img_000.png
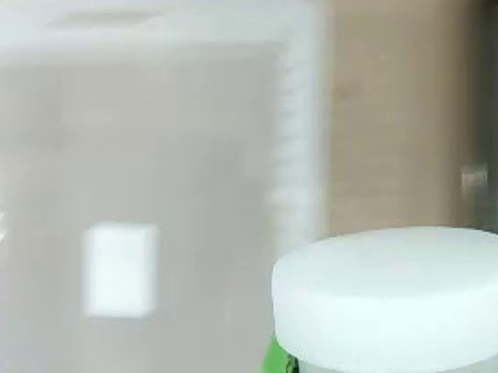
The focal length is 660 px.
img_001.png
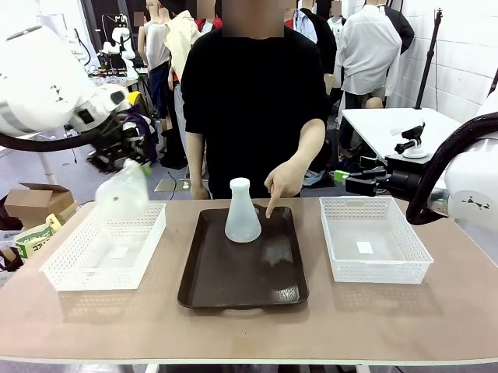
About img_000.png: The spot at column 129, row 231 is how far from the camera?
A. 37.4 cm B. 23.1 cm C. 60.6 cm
A. 37.4 cm

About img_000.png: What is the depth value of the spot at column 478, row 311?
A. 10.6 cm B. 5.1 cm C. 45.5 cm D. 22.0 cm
A. 10.6 cm

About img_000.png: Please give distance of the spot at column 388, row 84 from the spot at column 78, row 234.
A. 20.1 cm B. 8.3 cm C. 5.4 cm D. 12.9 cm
A. 20.1 cm

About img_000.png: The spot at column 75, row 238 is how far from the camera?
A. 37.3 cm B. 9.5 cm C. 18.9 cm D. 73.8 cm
A. 37.3 cm

